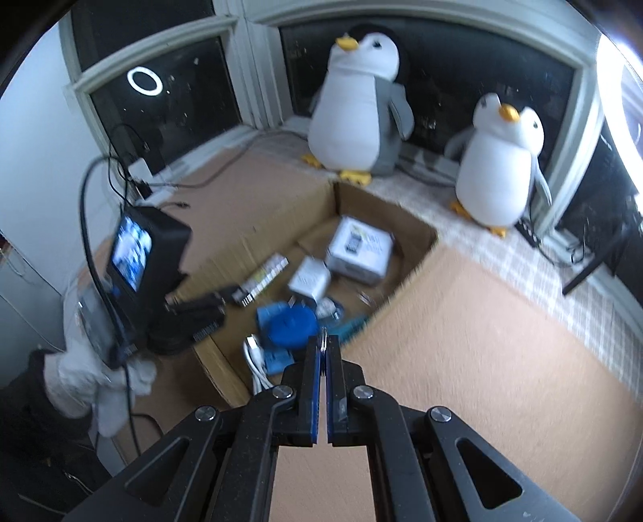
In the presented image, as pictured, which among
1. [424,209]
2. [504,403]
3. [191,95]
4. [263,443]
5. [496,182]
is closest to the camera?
[263,443]

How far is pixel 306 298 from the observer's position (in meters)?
0.269

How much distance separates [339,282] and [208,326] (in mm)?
157

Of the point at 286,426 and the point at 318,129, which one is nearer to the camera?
the point at 286,426

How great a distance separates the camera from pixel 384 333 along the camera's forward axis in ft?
0.846

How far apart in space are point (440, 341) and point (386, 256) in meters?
0.114

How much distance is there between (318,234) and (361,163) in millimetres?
167

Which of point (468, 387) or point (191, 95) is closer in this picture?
point (468, 387)

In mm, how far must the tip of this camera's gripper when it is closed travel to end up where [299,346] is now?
103

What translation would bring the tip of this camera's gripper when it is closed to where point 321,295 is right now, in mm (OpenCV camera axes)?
(-3, -17, 154)

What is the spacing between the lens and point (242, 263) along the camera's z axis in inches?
11.62

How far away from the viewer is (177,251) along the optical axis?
15.6cm

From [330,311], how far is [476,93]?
0.429 meters

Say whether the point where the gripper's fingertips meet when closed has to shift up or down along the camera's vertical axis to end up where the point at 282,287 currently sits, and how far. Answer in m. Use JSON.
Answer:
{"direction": "up", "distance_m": 0.026}

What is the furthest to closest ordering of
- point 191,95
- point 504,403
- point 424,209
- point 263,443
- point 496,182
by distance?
point 191,95
point 424,209
point 496,182
point 504,403
point 263,443

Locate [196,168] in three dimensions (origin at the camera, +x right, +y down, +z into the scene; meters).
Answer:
(-0.322, -0.280, 0.529)

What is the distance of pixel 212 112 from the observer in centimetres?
52.0

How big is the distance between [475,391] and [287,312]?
0.720ft

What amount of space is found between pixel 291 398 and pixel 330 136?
41.7cm

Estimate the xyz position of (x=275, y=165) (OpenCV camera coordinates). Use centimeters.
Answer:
(-10.0, -24.0, 48.0)

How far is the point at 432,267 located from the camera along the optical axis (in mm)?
300

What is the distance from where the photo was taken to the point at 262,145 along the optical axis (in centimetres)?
55.6

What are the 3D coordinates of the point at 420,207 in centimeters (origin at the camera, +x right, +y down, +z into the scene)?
(15.7, -11.5, 37.0)

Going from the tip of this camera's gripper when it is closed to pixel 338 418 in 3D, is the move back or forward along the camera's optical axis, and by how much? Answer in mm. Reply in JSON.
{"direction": "back", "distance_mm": 60}

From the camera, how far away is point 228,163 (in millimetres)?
516

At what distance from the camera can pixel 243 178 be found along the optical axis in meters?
0.464

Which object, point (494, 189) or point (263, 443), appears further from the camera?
point (494, 189)
